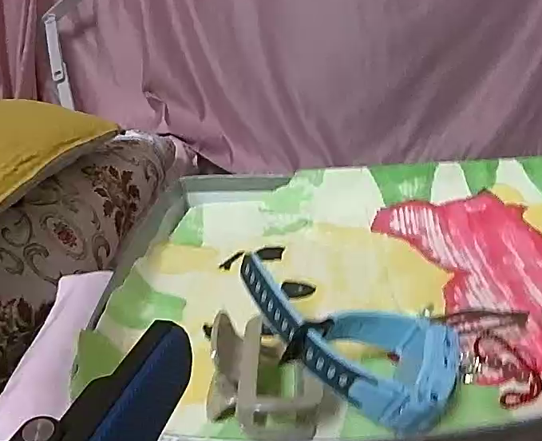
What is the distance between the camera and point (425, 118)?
1280mm

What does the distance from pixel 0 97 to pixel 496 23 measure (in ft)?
4.807

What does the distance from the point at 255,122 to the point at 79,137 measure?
0.660 meters

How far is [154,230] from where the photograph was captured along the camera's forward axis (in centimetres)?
34.6

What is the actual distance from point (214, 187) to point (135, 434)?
1.056ft

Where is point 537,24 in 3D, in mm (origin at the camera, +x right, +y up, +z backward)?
(703, 538, -1113)

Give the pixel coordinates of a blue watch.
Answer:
[395,367]

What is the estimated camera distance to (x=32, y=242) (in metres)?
0.604

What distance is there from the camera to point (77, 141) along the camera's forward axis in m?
0.754

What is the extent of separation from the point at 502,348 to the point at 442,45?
43.70 inches

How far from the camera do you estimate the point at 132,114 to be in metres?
1.336

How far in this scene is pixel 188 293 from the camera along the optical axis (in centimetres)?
31.1

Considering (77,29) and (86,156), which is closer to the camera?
(86,156)

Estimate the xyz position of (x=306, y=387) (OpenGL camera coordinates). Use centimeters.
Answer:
(1.3, -7.1, -20.1)

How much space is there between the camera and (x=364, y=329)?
22.5 centimetres

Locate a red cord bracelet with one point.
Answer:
(512, 363)

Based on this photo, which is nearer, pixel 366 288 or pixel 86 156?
pixel 366 288

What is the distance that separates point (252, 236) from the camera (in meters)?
0.368

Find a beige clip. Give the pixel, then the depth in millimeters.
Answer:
(260, 381), 205 millimeters

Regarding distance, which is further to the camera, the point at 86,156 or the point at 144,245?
the point at 86,156
